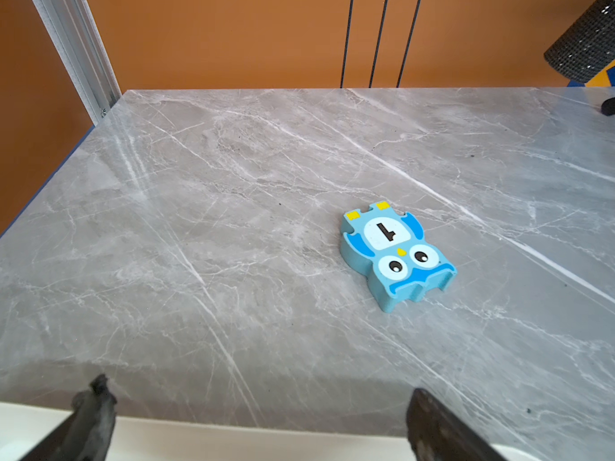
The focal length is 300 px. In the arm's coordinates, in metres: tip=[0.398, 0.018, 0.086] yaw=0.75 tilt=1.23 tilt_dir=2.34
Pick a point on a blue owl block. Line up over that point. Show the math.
Blue owl block: pixel (387, 251)
Going straight down, the gripper lands at: (271, 453)
Offset right in the image ≈ 0.079 m
Offset up in the image ≈ 0.099 m
Image right, in the arm's axes = (cos(yaw), sin(yaw)) = (cos(0.75), sin(0.75)) = (0.732, 0.682)
Image up, in the arm's axes = (-sin(yaw), cos(yaw)) = (-0.682, 0.732)
Move = offset right × image right + offset up × image up = 0.079 × (0.732, 0.682) + 0.099 × (-0.682, 0.732) = (-0.010, 0.126) m
Target = tip + move = (0.398, 0.018) + (-0.010, 0.126) = (0.388, 0.144) m
Length of the move = √((-0.010)² + 0.126²) = 0.126 m
Lined up to begin with (within 0.02 m)? 0.126 ≥ 0.02, so no
